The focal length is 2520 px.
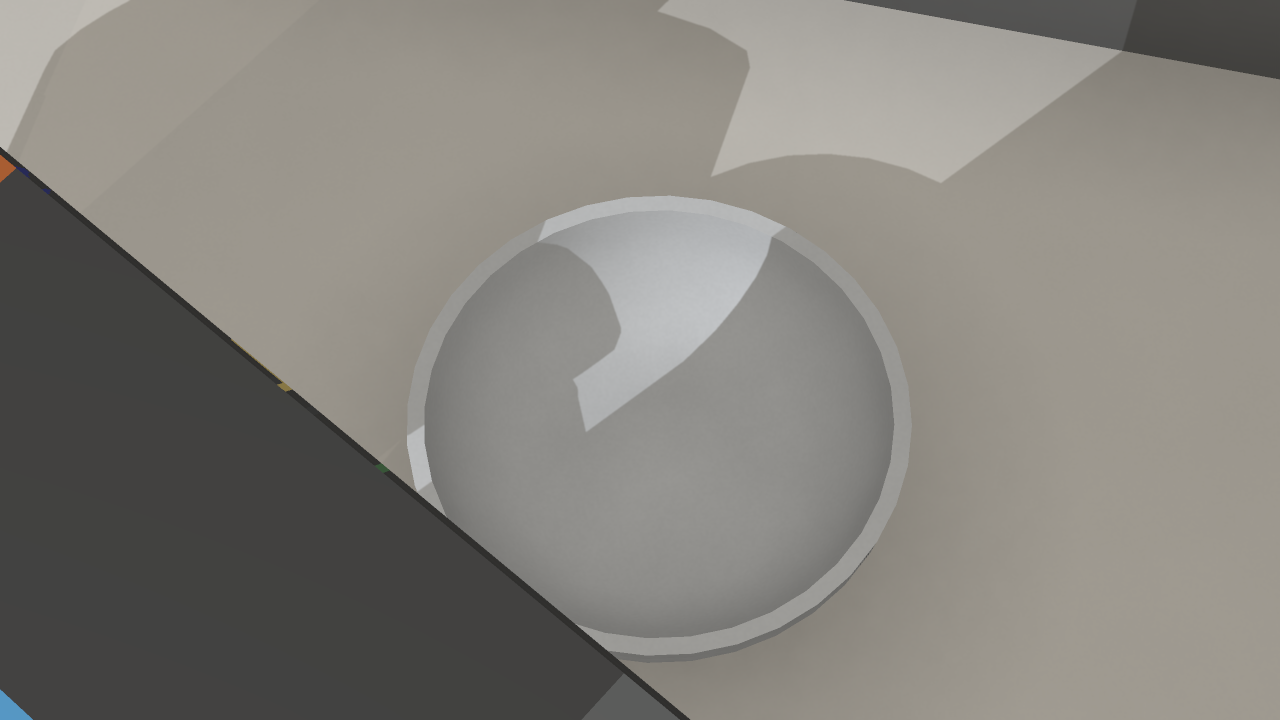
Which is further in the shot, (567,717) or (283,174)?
(283,174)

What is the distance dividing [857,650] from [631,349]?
0.069 meters

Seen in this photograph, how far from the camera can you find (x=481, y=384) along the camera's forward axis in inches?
17.78

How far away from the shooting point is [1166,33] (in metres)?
0.487

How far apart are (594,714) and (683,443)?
0.241 meters

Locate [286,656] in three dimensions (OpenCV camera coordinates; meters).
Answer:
(-0.031, 0.026, 0.219)

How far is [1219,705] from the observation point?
0.437 m

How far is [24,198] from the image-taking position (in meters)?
0.239

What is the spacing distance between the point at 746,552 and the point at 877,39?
0.114m

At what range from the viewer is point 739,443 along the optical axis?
0.456 meters

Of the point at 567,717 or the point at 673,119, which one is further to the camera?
the point at 673,119

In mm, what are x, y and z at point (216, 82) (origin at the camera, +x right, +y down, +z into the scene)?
(-83, -55, 496)

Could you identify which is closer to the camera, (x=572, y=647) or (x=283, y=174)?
(x=572, y=647)

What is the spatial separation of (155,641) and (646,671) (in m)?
0.228

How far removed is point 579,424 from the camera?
458mm

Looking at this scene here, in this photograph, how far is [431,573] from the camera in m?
0.222

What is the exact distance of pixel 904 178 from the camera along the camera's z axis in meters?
0.484
